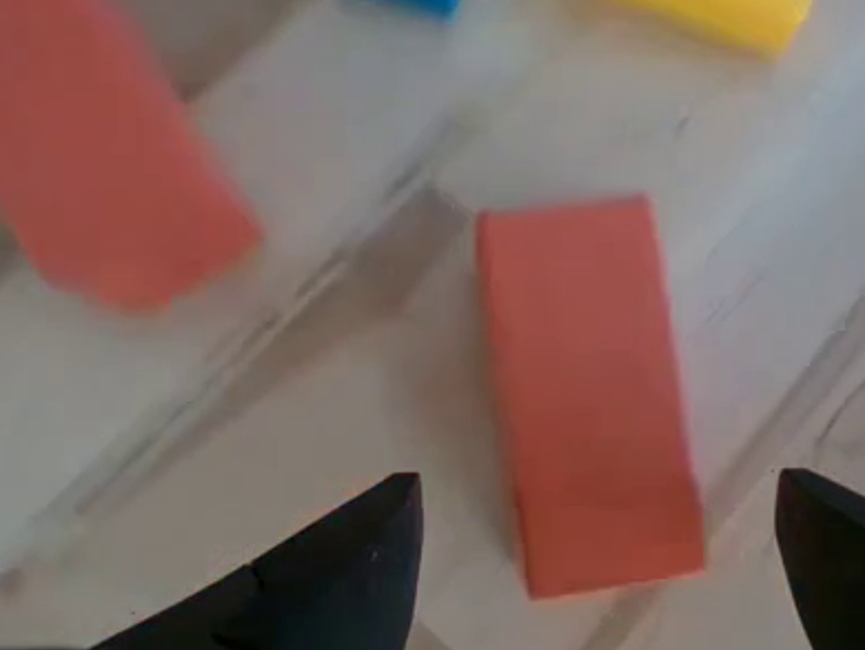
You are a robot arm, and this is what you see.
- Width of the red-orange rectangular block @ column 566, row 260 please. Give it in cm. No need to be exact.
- 3 centimetres
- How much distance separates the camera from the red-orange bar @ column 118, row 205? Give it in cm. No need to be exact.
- Maybe 11 centimetres.
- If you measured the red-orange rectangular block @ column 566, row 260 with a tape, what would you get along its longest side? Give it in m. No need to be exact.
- Maybe 0.06 metres.
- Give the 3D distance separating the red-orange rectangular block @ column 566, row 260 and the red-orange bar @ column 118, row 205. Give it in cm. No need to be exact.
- Around 7 centimetres.
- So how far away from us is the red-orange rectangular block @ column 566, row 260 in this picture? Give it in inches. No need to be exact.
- That's 5 inches.
